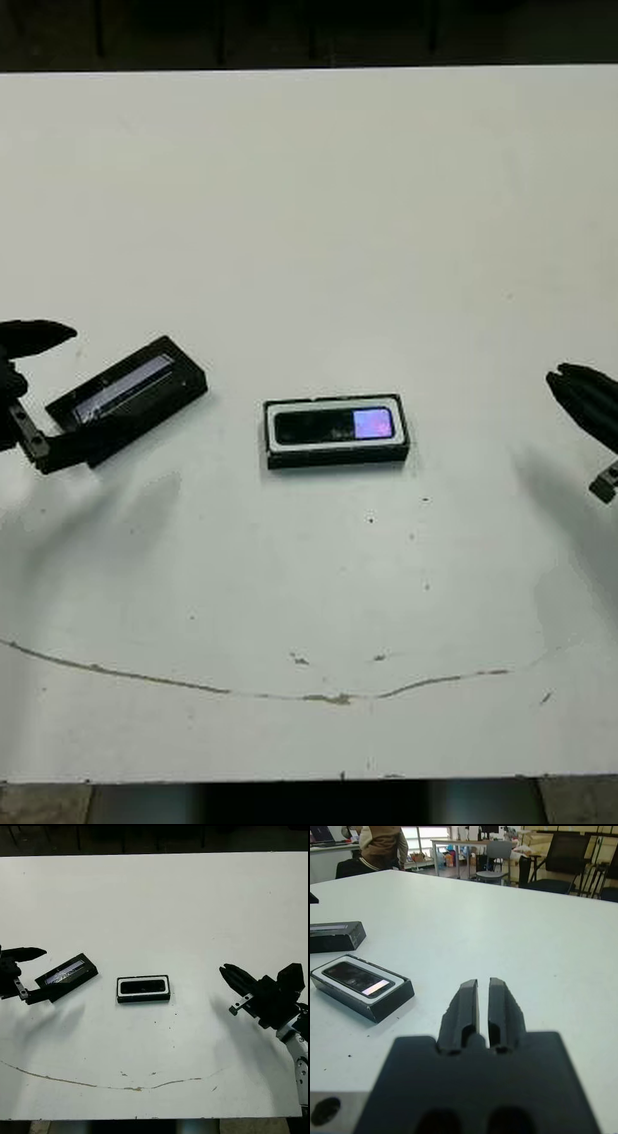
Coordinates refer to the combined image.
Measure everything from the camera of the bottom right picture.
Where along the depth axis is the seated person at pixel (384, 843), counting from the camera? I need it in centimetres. It's roughly 185 cm from the lens.
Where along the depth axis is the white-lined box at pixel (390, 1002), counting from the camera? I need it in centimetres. It's roughly 19 cm from the lens.
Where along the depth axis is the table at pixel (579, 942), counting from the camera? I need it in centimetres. It's roughly 35 cm from the lens.
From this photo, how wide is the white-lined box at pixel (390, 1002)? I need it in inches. 2 in wide.
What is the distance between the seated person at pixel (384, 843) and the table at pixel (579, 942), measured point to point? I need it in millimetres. About 2333 mm apart.
